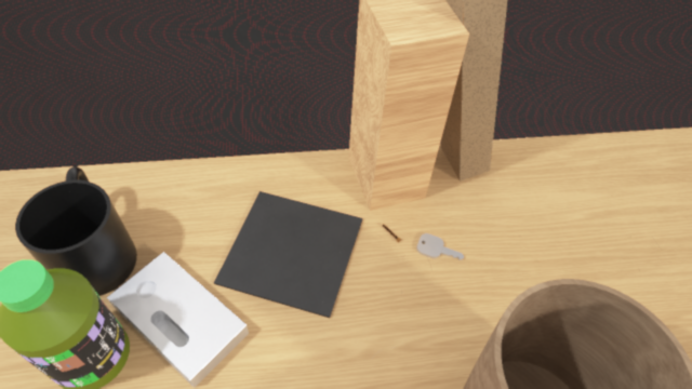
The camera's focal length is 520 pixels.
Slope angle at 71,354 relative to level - 90°
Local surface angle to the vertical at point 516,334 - 3°
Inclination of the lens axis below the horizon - 53°
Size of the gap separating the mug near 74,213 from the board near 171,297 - 1.3 cm
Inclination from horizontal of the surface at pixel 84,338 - 90°
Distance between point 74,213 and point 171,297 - 12.0 cm
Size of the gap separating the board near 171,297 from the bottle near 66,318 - 0.6 cm
